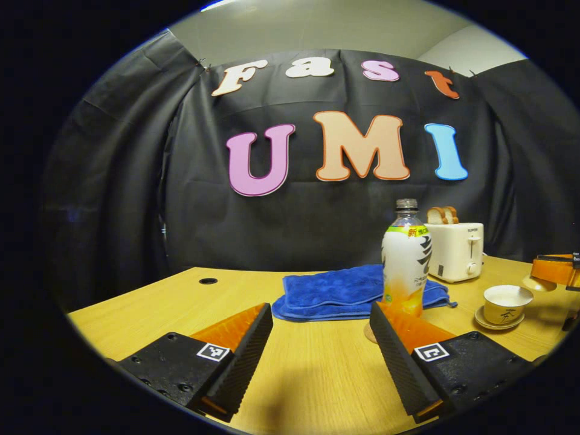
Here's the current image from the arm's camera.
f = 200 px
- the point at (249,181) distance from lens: 740 millimetres.
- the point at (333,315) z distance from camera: 266 millimetres.
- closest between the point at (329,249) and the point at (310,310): The point at (310,310).
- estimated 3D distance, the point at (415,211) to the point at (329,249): 511 millimetres.
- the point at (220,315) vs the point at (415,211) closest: The point at (415,211).
